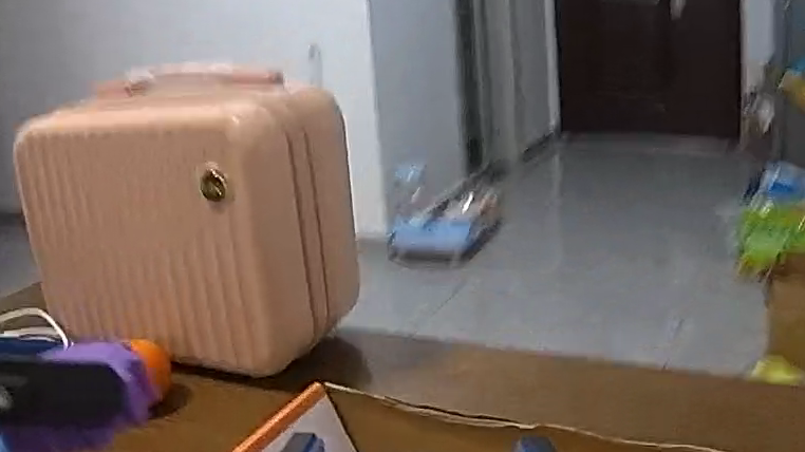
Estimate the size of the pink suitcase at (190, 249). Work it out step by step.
Actual span ≈ 26.7 cm
Opposite edges: (172, 68), (202, 365)
Span in pixels = √((202 - 172)² + (365 - 68)²) = 299 px
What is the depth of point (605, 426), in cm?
55.8
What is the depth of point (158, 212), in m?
0.623
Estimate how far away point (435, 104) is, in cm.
341.0
